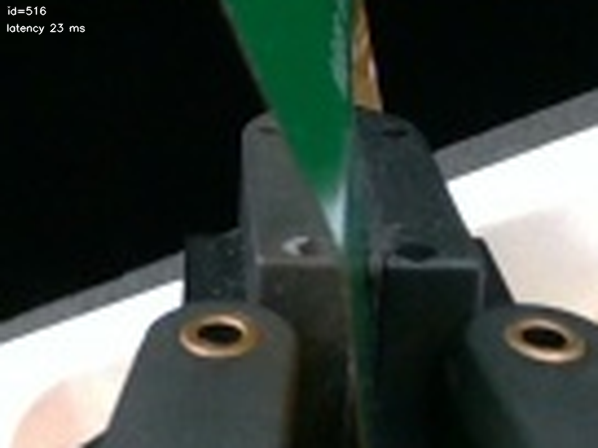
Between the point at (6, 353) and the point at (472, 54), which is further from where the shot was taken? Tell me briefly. The point at (472, 54), by depth.
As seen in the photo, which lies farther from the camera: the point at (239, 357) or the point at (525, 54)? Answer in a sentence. I'd go with the point at (525, 54).
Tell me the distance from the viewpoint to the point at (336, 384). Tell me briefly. Around 3 in.
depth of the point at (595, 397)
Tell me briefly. Somewhere near 3 in.
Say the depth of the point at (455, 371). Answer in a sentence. I'd say 3 in.
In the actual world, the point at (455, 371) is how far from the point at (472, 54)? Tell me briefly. ~38 in
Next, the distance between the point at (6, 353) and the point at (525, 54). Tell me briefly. Close to 31 in.
